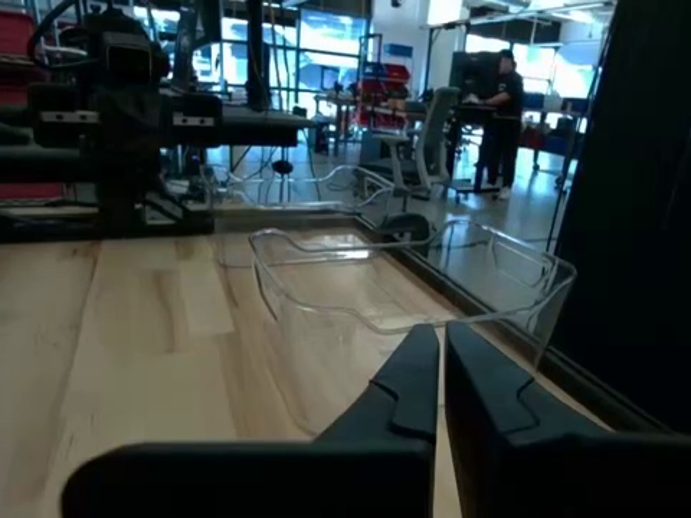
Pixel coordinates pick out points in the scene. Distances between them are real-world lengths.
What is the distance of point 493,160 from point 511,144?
8.46 inches

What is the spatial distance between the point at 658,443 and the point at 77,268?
659 millimetres

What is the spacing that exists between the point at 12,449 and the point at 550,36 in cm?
513.1

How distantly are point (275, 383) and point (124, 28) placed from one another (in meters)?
0.462

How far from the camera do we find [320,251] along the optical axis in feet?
2.268

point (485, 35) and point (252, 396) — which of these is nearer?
point (252, 396)

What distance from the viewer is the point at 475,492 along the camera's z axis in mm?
72

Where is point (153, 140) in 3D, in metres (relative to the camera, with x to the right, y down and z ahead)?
(-0.212, -0.132, 0.538)

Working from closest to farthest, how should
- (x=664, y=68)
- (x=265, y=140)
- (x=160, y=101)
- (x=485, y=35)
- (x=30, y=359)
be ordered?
(x=30, y=359) < (x=160, y=101) < (x=265, y=140) < (x=664, y=68) < (x=485, y=35)

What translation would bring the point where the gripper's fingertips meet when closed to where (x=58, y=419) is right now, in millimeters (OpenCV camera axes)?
(-222, 94, 237)

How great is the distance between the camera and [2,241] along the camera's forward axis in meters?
0.654

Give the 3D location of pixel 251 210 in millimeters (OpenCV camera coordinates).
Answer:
(-155, -80, 797)

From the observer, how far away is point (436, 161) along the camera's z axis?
3.235 m

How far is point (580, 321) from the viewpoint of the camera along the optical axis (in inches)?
64.67

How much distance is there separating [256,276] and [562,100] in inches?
165.53

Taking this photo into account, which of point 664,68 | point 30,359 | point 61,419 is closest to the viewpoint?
point 61,419

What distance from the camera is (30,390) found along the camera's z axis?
0.373 m

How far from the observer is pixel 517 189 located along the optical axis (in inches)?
177.79

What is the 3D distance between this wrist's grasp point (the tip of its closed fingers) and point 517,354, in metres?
0.382

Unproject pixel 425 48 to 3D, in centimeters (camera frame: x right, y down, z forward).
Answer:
(82.7, -216.4, 475.7)

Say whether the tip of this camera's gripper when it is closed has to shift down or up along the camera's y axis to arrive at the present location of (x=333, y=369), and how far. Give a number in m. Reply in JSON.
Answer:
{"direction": "down", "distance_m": 0.078}

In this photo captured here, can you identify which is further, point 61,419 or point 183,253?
point 183,253

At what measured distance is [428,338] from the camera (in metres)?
0.094

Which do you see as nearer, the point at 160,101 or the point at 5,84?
the point at 160,101

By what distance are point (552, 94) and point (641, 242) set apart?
125.53 inches

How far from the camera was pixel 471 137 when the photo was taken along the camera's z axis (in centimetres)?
419.6

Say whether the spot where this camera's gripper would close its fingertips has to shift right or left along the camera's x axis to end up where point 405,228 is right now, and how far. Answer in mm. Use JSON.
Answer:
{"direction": "right", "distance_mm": 79}
